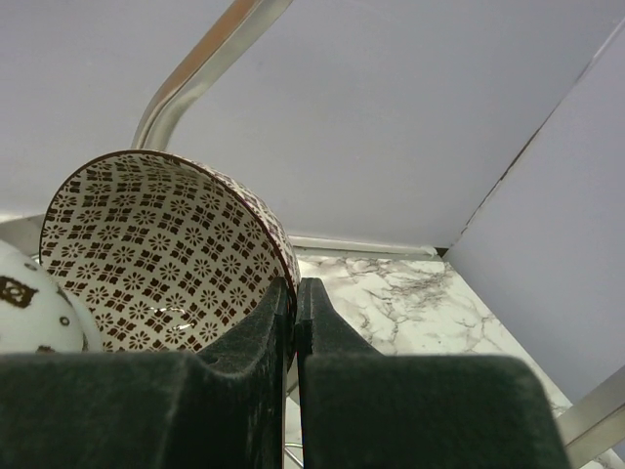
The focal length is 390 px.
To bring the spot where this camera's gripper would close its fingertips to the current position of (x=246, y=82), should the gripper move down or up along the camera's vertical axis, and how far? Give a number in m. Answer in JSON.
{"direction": "up", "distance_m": 0.146}

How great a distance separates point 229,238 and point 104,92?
0.645 ft

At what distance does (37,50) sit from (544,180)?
537mm

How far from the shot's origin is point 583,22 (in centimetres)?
41.4

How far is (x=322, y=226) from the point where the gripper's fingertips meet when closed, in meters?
0.315

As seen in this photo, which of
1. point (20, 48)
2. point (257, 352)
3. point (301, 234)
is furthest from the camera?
point (301, 234)

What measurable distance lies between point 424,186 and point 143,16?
35.6 cm

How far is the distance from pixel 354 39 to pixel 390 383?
35.0 centimetres

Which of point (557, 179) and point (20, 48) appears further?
point (557, 179)

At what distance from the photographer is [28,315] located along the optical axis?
9.9 centimetres

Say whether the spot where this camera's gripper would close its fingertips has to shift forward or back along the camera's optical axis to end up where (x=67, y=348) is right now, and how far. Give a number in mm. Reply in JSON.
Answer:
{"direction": "back", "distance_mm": 46}

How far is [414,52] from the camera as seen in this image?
0.361 metres

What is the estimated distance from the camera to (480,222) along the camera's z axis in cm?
56.5

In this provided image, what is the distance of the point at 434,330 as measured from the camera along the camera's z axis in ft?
1.336

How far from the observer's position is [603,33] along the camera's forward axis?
434 mm

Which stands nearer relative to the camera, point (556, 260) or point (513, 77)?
point (513, 77)

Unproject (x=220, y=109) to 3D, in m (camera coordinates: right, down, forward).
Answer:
(-0.080, -0.107, 0.324)

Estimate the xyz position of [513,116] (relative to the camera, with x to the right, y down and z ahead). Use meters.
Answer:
(0.245, -0.147, 0.469)

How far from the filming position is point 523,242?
1.664 ft

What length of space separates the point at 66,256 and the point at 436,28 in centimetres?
35.4

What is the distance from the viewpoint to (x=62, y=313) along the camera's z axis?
0.111m

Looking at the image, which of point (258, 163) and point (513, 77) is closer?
point (258, 163)

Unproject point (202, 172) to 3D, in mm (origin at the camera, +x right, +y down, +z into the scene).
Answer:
(-38, -22, 131)

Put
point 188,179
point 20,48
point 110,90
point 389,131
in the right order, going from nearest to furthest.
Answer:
point 188,179
point 20,48
point 110,90
point 389,131

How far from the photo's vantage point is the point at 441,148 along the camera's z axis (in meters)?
0.459

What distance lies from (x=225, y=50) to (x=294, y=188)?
0.236 m

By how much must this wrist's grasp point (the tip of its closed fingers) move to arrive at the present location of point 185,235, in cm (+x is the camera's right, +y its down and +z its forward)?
(-5.1, -1.8, 2.2)
